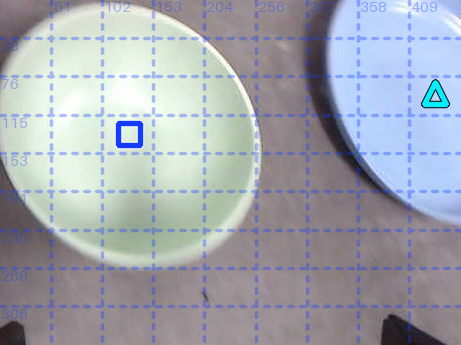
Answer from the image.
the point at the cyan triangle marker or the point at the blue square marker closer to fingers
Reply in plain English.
Between the point at the blue square marker and the point at the cyan triangle marker, the end-of-arm tool is nearest to the point at the blue square marker.
